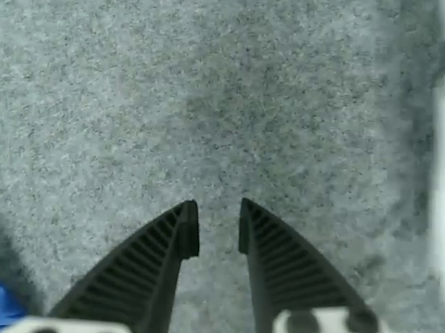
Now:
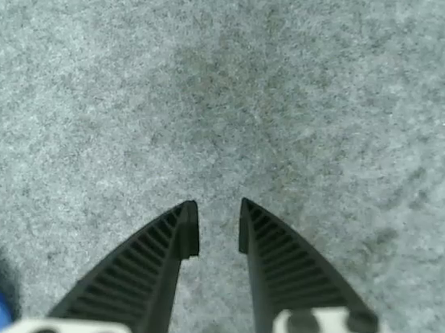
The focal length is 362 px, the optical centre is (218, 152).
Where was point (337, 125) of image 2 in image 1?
[326, 163]
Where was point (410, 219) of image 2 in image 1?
[395, 246]
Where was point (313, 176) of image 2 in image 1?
[308, 208]
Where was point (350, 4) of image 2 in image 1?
[333, 63]
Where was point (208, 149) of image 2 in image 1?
[215, 183]
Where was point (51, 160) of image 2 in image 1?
[79, 192]
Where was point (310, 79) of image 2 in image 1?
[301, 124]
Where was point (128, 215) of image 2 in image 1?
hidden
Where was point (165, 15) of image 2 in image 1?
[180, 73]
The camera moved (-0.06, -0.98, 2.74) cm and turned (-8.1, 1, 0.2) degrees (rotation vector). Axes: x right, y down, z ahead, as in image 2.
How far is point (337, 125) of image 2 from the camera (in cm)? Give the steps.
In image 1: (326, 163)
Lens distortion: small
With the camera's turn undone = (326, 163) rotated by (8.1, -1, -0.2) degrees = (320, 111)
Shift in x = 320 - 337 = -17 px
Pixels from centre = 320 - 218 = 102 px
Depth = (focal length * move right - pixels from centre * move ahead) / shift = (362 * (-0.06) - 102 * 2.74) / (-17) = (-21.72 - 279.48) / (-17) = -301.2 / (-17) = 17.7 cm
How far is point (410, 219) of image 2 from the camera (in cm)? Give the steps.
In image 1: (395, 246)
Lens distortion: small
With the camera's turn undone = (395, 246) rotated by (8.1, -1, -0.2) degrees = (383, 192)
Shift in x = 383 - 410 = -27 px
Pixels from centre = 383 - 218 = 165 px
Depth = (focal length * move right - pixels from centre * move ahead) / shift = (362 * (-0.06) - 165 * 2.74) / (-27) = (-21.72 - 452.1) / (-27) = -473.82 / (-27) = 17.5 cm
